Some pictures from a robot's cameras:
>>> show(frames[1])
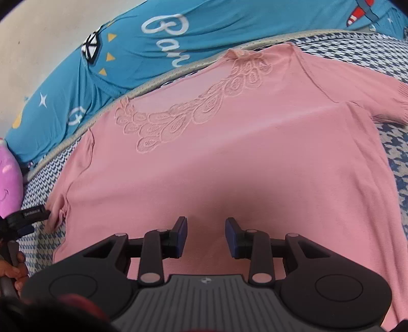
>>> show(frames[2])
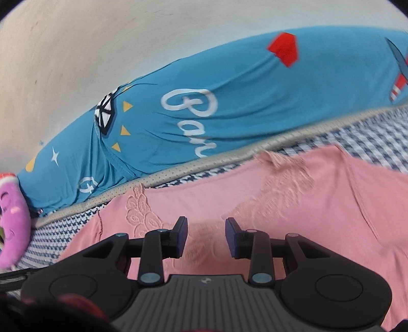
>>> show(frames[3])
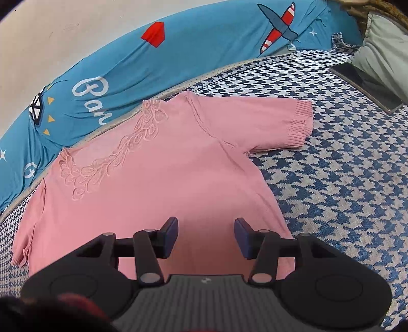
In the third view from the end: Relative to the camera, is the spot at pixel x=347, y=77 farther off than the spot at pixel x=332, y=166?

yes

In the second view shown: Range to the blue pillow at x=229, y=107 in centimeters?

Approximately 26.5 cm.

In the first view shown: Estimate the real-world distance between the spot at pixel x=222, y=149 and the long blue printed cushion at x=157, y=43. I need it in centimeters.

Somewhere around 25.6 cm.

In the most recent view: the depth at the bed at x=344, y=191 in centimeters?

It's 16.2 cm away.

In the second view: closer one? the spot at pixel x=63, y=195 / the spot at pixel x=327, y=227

Going with the spot at pixel x=327, y=227.

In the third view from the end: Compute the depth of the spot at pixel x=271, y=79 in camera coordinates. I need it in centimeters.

Approximately 21.0 cm.

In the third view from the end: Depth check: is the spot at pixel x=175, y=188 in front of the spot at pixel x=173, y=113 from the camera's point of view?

yes

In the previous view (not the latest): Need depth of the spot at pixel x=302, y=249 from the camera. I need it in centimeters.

Roughly 7.4 cm from the viewpoint.

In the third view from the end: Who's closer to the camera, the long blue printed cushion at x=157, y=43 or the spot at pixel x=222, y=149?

It looks like the spot at pixel x=222, y=149 is nearer.

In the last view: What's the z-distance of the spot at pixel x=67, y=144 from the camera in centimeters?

Roughly 35.7 cm from the viewpoint.

